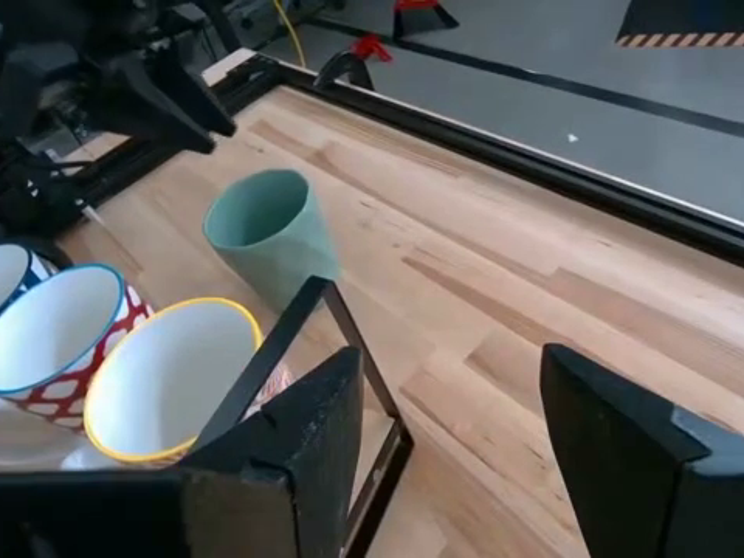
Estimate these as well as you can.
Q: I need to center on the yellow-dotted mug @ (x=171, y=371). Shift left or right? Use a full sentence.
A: In the photo, the yellow-dotted mug @ (x=171, y=371) is found to the left of the gripper.
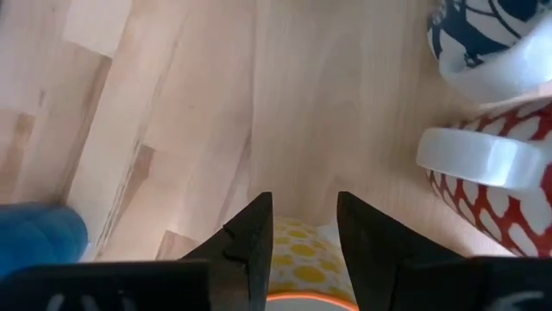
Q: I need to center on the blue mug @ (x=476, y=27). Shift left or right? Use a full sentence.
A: In the photo, the blue mug @ (x=476, y=27) is found to the right of the gripper.
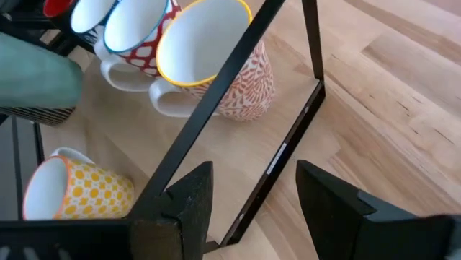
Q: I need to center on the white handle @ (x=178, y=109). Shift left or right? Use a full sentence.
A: In the photo, the white handle @ (x=178, y=109) is found to the left of the gripper.
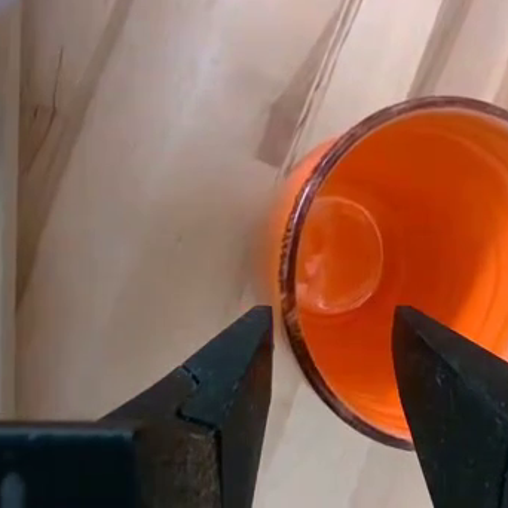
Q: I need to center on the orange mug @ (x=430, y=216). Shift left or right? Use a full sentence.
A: In the photo, the orange mug @ (x=430, y=216) is found to the right of the gripper.
